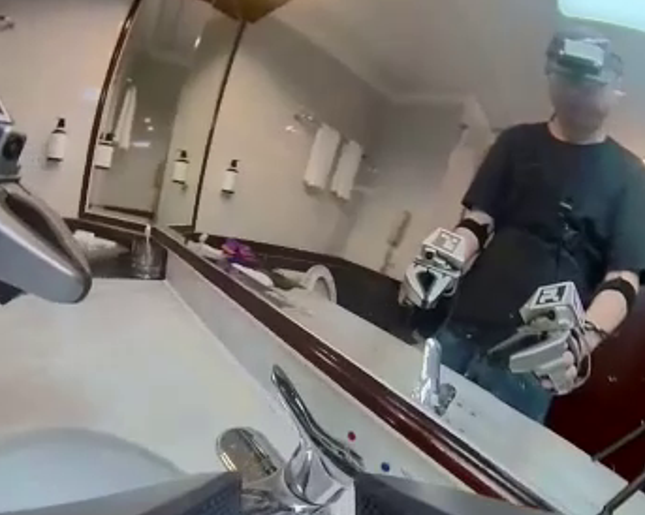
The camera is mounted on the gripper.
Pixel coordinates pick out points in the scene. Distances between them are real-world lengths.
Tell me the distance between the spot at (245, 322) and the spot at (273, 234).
About 131.2 cm, straight-line.
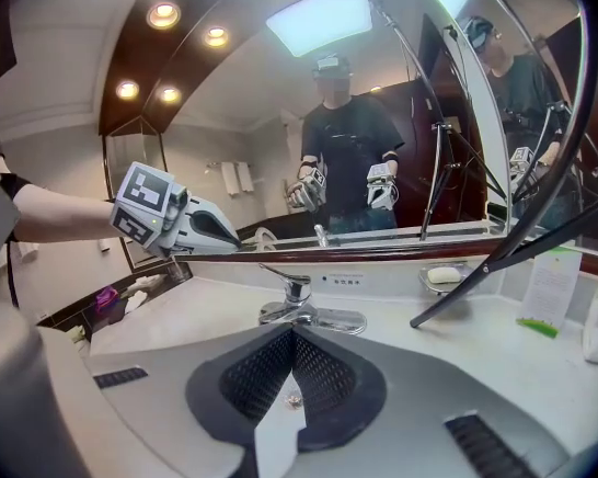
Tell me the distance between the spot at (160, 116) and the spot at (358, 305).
About 170.5 cm, straight-line.
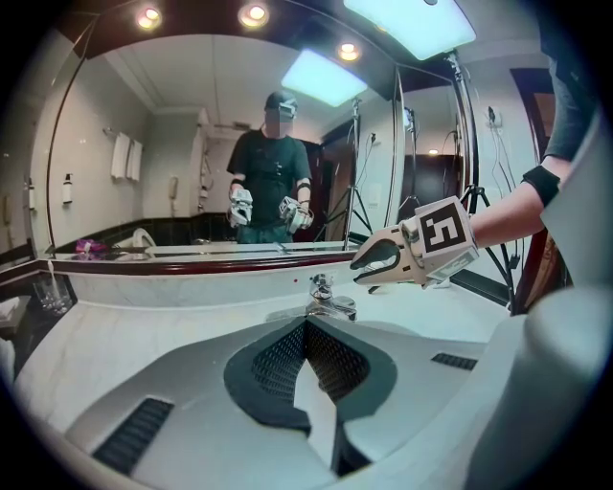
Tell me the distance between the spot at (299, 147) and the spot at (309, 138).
About 103.7 cm, straight-line.
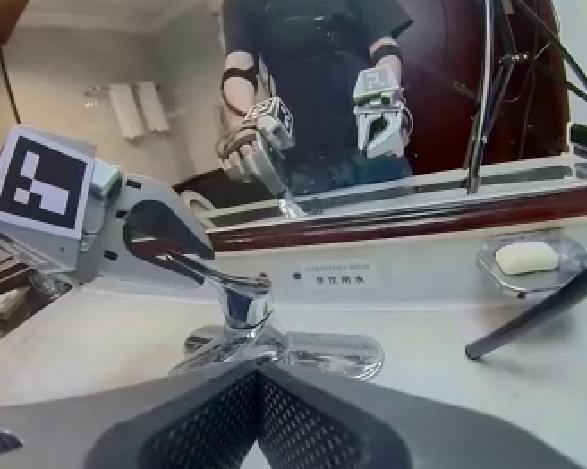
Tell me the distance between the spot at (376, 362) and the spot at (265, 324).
About 12.4 cm, straight-line.
